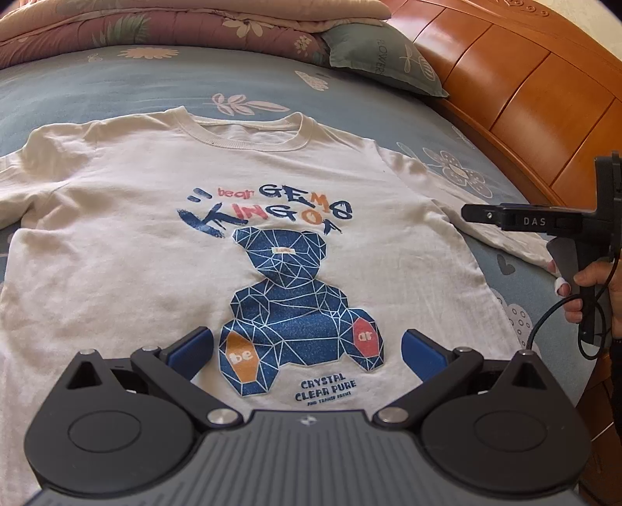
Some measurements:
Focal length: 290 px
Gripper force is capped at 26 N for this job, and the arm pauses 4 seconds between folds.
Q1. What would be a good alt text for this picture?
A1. A gripper's view of a pale printed shirt spread out on a bed, with a hand holding a black device at the right.

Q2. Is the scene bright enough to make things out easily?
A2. Yes, it is well lit, and the main objects are easy to make out.

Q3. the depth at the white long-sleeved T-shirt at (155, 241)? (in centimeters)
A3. It's about 17.5cm away.

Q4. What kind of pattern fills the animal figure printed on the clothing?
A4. It is filled with dark blue angular facets outlined by thin white lines, with an orange patch and a red patch near the bottom.

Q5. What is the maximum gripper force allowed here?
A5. The gripper force is capped at 26 N.

